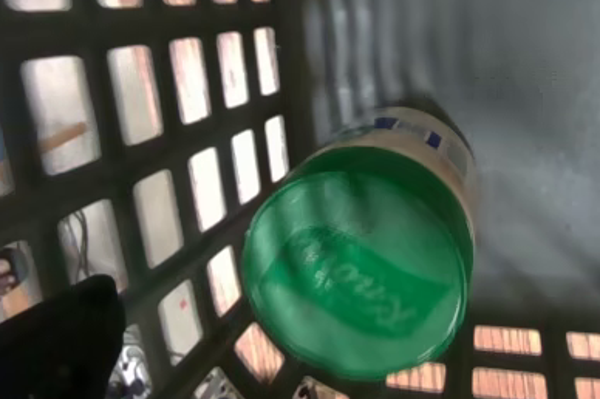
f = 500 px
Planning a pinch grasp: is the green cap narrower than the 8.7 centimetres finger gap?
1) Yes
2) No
1) Yes
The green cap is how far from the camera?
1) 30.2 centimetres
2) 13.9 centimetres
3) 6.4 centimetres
2) 13.9 centimetres
